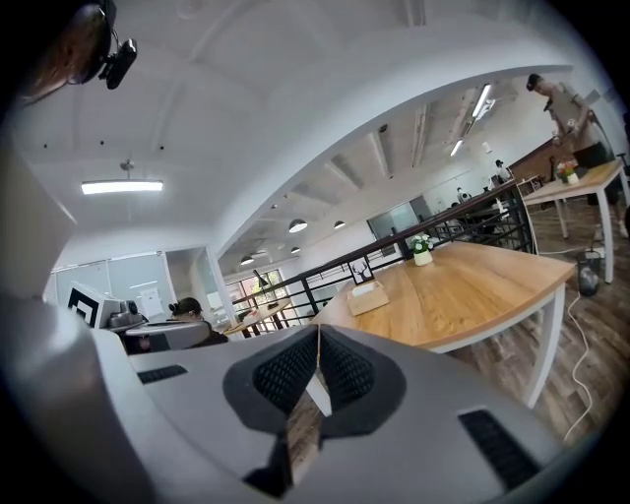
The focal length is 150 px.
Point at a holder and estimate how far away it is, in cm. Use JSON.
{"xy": [367, 295], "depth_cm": 58.9}
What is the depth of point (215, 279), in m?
2.81
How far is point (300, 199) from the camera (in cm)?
512.9
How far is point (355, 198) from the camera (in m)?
6.35
